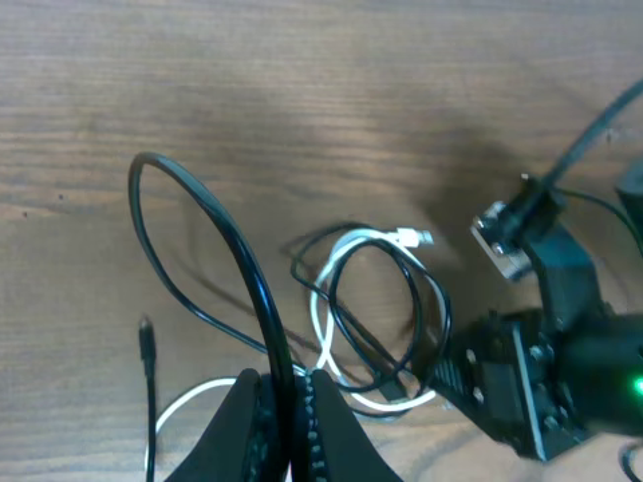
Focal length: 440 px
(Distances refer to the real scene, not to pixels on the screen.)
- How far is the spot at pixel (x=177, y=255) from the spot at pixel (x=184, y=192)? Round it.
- 5 cm.
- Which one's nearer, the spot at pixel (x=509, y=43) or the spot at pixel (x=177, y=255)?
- The spot at pixel (x=177, y=255).
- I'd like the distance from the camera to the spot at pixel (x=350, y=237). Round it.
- 34 cm.
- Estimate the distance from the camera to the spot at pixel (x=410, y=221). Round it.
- 35 cm.
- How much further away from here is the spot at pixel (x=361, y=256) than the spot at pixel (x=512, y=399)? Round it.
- 11 cm.
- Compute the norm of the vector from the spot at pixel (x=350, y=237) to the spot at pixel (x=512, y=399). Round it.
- 16 cm.
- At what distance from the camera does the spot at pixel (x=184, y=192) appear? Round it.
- 32 cm.
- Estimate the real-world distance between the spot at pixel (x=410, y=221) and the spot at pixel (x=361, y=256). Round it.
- 5 cm.
